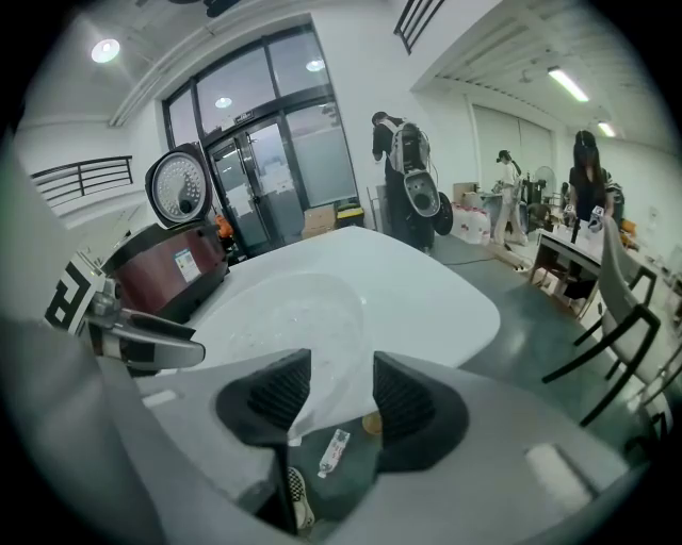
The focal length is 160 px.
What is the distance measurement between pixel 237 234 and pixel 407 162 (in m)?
3.227

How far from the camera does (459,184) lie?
2.216 meters

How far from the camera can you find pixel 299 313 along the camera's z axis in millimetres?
174

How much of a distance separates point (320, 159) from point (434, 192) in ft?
6.574

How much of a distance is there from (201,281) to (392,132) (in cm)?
171.2

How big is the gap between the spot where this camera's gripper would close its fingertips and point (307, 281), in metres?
0.097

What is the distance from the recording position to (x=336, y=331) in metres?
0.155

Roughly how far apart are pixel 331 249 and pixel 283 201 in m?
2.745

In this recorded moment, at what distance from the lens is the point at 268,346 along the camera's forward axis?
153 mm

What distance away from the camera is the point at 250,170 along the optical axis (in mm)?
2329

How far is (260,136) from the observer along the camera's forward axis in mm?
2055

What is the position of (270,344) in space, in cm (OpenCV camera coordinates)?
(-7.8, 7.5, 15.4)

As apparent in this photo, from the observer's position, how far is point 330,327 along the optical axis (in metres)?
0.155

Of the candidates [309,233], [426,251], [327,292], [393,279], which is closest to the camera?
[327,292]

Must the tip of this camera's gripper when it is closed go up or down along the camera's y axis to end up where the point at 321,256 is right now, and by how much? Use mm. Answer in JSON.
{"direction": "up", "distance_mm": 100}

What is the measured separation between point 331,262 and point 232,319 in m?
0.237

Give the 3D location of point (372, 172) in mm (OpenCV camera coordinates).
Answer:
(454, -1584, 2257)

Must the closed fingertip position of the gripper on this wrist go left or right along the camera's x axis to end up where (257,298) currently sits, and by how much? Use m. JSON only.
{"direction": "left", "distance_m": 0.101}

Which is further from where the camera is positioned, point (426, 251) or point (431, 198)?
point (426, 251)

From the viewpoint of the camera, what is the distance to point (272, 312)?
0.183 m

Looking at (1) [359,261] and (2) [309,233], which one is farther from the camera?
(2) [309,233]

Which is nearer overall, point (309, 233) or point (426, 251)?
point (426, 251)

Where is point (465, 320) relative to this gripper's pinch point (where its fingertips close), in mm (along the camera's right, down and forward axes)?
(141, -1, 42)

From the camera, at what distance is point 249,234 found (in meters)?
2.910

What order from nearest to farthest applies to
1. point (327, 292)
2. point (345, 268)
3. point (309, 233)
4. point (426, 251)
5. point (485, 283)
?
point (327, 292) < point (345, 268) < point (485, 283) < point (426, 251) < point (309, 233)

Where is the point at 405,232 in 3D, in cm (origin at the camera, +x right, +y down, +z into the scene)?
(68.2, -45.5, 167.4)

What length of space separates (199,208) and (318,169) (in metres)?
2.574
